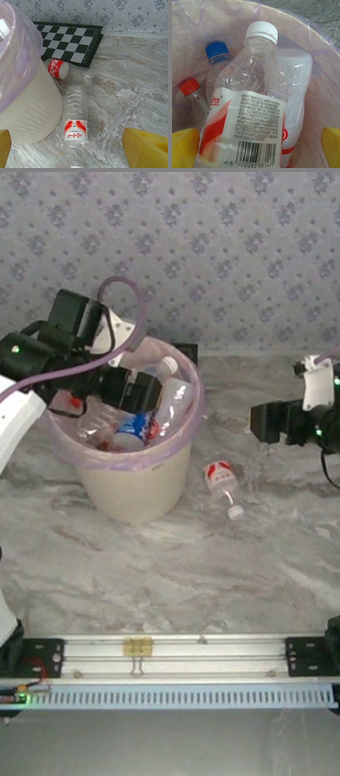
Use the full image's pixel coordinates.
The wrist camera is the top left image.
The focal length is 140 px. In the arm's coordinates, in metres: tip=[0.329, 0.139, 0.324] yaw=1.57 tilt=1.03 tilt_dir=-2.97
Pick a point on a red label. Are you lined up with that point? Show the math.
Red label: pixel (57, 68)
Going straight down, the gripper lands at: (100, 160)
Offset right in the picture ≈ -0.092 m
Offset up in the picture ≈ 0.264 m
Picture right, in the arm's axes = (cos(yaw), sin(yaw)) = (cos(1.57), sin(1.57)) = (0.001, 1.000)
Picture up, in the arm's axes = (-sin(yaw), cos(yaw)) = (-1.000, 0.001)
Move = offset right × picture right + offset up × picture up = -0.092 × (0.001, 1.000) + 0.264 × (-1.000, 0.001) = (-0.264, -0.092) m
New position = tip + move = (0.329, 0.139) + (-0.264, -0.092) = (0.065, 0.047) m
Length of the move = √((-0.264)² + (-0.092)²) = 0.280 m
Lined up (within 0.02 m)? 0.280 ≥ 0.02, so no
